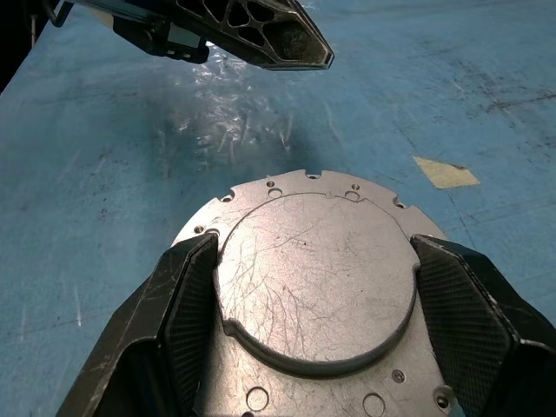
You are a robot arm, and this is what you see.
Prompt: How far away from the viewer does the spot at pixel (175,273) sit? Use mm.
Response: 76 millimeters.

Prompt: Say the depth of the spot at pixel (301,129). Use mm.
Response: 216 millimeters.

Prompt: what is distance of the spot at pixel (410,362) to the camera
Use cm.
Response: 7.9 centimeters.

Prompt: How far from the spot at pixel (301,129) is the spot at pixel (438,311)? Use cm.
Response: 15.5 centimeters.

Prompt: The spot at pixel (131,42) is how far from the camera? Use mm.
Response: 145 millimeters.

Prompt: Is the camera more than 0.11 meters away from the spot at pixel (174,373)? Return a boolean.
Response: False

